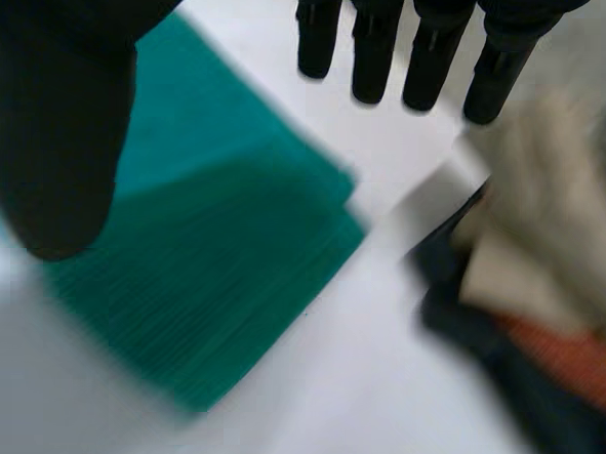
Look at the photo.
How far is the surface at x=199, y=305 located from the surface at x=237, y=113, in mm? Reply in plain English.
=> Straight-line distance, the surface at x=199, y=305 to the surface at x=237, y=113: 155 mm.
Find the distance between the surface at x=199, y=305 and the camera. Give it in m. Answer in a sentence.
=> The z-distance from the camera to the surface at x=199, y=305 is 0.186 m.
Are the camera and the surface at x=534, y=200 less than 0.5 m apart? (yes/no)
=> Yes
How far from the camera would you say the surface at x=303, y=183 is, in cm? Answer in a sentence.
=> Relative to the camera, the surface at x=303, y=183 sits at a depth of 28.6 cm.
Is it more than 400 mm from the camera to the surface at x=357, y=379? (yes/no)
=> No
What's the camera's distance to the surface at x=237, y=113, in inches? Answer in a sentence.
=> The camera is separated from the surface at x=237, y=113 by 11.3 in.
